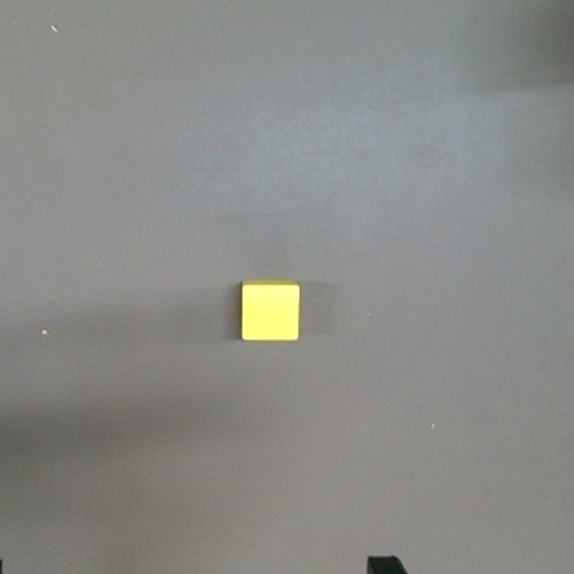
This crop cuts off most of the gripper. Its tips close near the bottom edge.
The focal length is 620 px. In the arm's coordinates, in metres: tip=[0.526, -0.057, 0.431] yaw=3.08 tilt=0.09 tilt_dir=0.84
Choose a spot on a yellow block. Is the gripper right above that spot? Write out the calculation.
Yellow block: at (271, 303)
Where the gripper would land: (236, 323)
Gap right in the picture ≈ 0.034 m
Gap up in the picture ≈ 0.024 m
Picture right, in the arm's axes = (cos(yaw), sin(yaw)) = (cos(3.08), sin(3.08)) = (-0.998, 0.062)
Picture up, in the arm's axes = (-sin(yaw), cos(yaw)) = (-0.062, -0.998)
Move = gap right · picture right + gap up · picture up = 0.034 · (-0.998, 0.062) + 0.024 · (-0.062, -0.998) = (-0.035, -0.022) m
Target = tip + move = (0.526, -0.057) + (-0.035, -0.022) = (0.491, -0.079) m
Length of the move = √((-0.035)² + (-0.022)²) = 0.041 m
Lined up (within 0.02 m)? 0.041 ≥ 0.02, so no
